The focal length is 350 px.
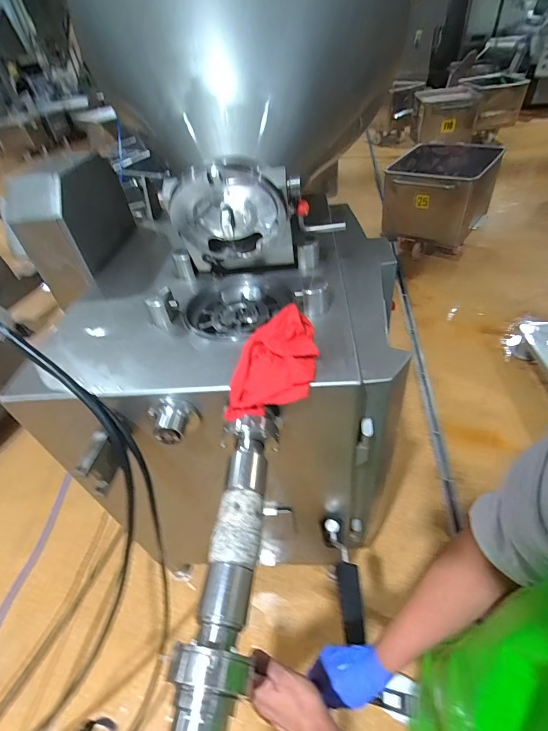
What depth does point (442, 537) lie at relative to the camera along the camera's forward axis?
1388mm

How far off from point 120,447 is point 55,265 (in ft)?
1.976

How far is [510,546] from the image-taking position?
1.091ft

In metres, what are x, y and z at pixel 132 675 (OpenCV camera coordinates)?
(-0.487, 1.066, 1.218)

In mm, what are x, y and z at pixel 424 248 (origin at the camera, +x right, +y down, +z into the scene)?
(1120, -866, 2630)

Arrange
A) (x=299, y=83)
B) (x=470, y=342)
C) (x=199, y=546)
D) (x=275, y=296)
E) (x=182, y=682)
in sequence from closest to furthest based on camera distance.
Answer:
(x=182, y=682) < (x=275, y=296) < (x=299, y=83) < (x=199, y=546) < (x=470, y=342)

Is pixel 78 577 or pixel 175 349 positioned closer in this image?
pixel 175 349

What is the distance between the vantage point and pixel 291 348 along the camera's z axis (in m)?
0.626

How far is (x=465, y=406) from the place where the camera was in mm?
1729

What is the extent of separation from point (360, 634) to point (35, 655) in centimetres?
120.7

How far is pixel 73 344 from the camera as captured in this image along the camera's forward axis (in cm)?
76.2

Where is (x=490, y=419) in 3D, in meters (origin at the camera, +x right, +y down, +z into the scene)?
(1.020, 0.255, 1.667)

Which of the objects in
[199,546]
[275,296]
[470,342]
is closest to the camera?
[275,296]

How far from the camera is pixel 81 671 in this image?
1207 millimetres

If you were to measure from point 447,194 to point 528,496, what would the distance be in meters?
2.396

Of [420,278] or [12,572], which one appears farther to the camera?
[420,278]

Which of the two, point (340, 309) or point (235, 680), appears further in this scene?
point (340, 309)

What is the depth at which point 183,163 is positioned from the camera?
3.040 feet

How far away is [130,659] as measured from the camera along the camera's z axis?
1.255 meters

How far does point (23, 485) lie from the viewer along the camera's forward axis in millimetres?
1753

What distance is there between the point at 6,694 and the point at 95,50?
1.979 meters

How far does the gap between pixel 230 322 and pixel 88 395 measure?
32.4 cm

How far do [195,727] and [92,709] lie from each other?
3.897 feet
